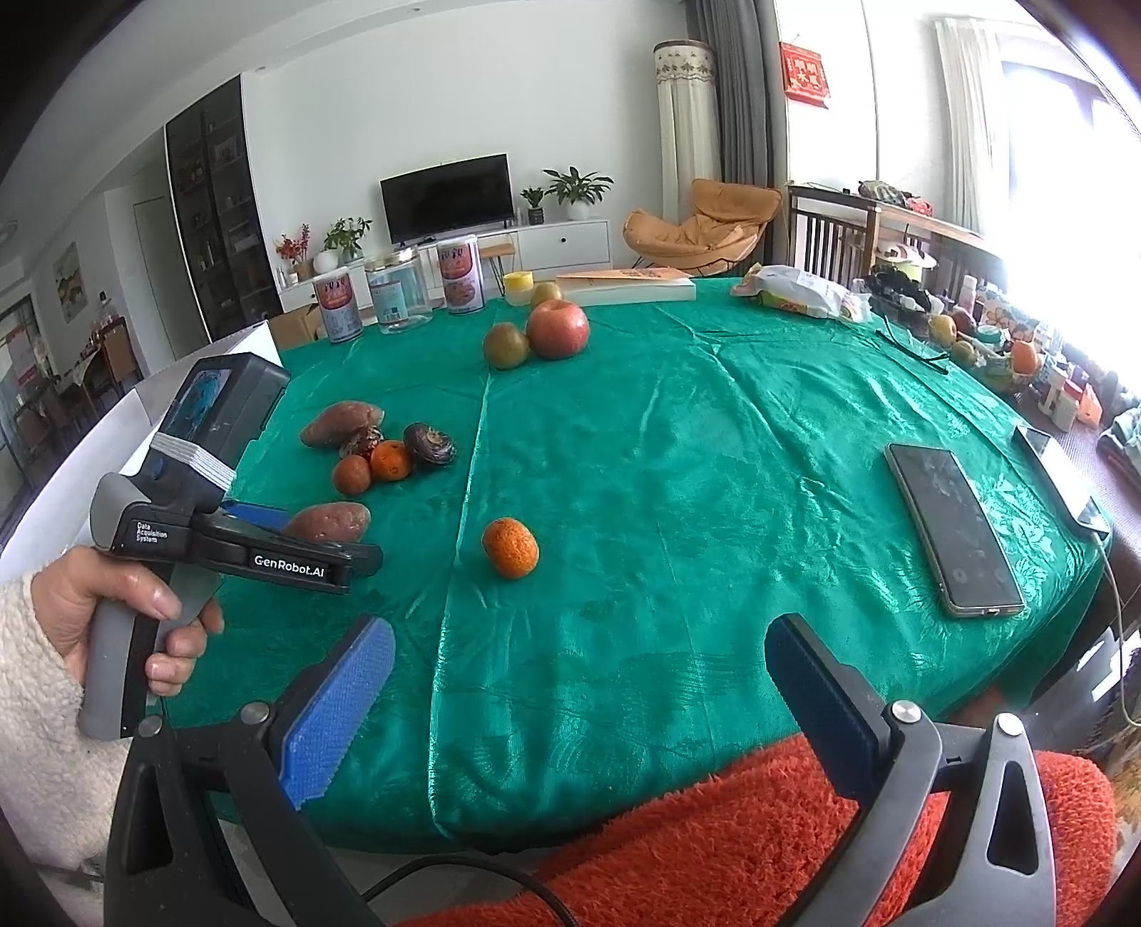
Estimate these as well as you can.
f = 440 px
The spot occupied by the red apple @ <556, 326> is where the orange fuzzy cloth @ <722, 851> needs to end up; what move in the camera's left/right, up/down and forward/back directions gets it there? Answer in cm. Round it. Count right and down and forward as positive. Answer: [-7, -28, +33]
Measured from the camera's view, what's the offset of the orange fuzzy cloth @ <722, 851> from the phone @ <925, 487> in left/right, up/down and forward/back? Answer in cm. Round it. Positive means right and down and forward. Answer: [-21, +12, -15]
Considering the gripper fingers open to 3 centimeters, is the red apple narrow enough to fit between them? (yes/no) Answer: no
